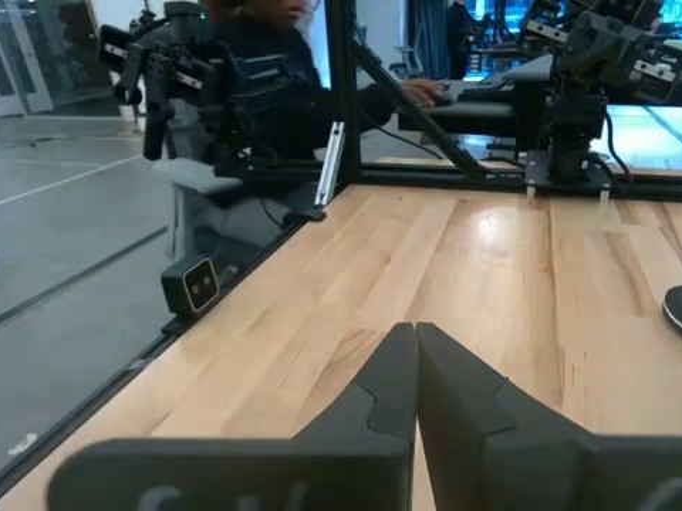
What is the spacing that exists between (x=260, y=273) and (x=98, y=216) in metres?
3.003

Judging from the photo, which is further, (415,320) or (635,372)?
(415,320)

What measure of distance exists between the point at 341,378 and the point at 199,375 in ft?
0.390

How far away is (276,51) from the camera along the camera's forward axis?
103.5 cm

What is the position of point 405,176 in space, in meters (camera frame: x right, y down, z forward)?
(0.113, -0.136, 0.790)

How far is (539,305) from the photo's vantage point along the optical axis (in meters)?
0.435

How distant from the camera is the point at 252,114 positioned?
0.898 metres

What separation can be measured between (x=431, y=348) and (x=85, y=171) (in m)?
4.727

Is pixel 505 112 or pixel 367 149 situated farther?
pixel 505 112

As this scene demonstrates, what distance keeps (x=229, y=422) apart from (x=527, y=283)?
1.065ft

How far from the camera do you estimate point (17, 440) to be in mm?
1426

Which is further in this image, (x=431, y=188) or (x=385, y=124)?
(x=385, y=124)

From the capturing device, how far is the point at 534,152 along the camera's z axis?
81.4 centimetres

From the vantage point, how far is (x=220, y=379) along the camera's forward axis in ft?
1.254

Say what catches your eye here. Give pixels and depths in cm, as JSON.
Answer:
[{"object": "person", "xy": [273, 78], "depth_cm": 97.9}]

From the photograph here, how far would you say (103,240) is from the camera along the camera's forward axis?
2.761 m

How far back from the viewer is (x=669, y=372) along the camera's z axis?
338mm

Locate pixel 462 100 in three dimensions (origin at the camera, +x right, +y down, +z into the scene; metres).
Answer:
(0.309, -0.395, 1.145)
